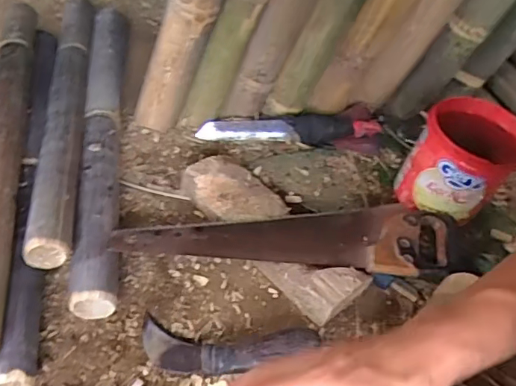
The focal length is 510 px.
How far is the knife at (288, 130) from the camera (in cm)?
90.7
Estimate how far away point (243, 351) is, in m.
0.621
